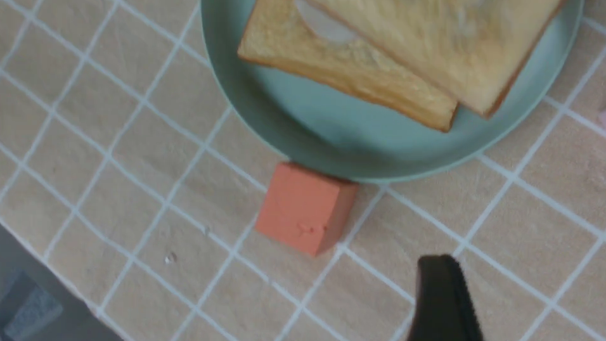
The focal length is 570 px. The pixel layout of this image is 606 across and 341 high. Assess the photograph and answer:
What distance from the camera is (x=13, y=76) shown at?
0.366m

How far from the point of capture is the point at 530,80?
0.262 metres

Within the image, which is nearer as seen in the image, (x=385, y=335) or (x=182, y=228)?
(x=385, y=335)

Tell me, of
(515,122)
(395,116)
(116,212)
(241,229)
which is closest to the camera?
(515,122)

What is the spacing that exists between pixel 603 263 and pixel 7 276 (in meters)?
0.455

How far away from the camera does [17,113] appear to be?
0.365 metres

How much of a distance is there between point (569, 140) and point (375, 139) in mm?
92

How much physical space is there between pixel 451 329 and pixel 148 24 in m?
0.292

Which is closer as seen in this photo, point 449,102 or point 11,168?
point 449,102

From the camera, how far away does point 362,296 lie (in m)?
0.296

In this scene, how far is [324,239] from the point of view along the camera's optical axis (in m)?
0.272

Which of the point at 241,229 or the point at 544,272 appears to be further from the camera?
the point at 241,229

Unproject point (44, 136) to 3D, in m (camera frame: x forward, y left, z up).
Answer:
(0.358, 0.156, 0.021)

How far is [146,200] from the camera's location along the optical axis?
0.335 metres

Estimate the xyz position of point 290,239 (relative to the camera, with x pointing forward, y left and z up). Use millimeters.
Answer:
(272, 6, -33)

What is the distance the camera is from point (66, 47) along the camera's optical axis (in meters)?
0.354

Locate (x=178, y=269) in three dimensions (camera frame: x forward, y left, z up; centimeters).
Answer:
(32.9, 7.0, -5.5)

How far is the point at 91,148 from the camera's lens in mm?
348

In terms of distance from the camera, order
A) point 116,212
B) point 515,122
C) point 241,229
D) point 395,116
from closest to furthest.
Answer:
point 515,122 → point 395,116 → point 241,229 → point 116,212

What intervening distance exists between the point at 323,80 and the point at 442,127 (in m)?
0.063

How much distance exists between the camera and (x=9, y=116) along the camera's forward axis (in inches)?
14.45

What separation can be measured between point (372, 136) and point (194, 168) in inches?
4.05

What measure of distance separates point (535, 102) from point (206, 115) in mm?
174
